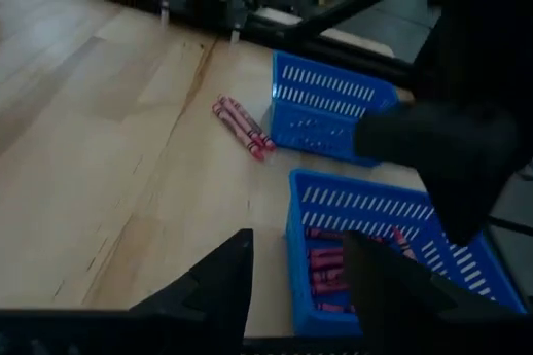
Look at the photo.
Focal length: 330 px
how much distance between gripper fingers and the blue tray seen at <324, 96>
A) 34.1cm B) 102.4cm C) 59.0cm
A)
Depth to the magenta crayon seen at <270, 144>, please.
A) 24.0cm B) 34.8cm C) 50.5cm D) 16.5cm
B)
Tell me which way, left or right, the TCP should go for the magenta crayon seen at <270, 144>.
A) right B) left
B)
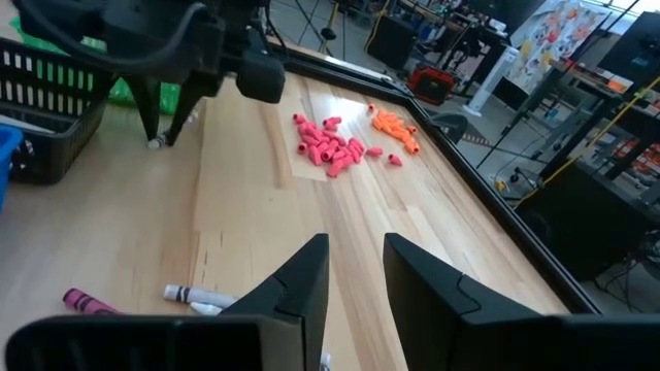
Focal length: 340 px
how much distance between gripper fingers and the green tray seen at <120, 96>
A) 32.3cm B) 139.4cm C) 67.1cm
A)
Depth to the magenta crayon seen at <76, 299>, please.
A) 17.9cm B) 8.1cm C) 39.3cm
A)
Tell me which way, left or right, the TCP should go for the magenta crayon seen at <76, 299>.
A) left B) right
A)
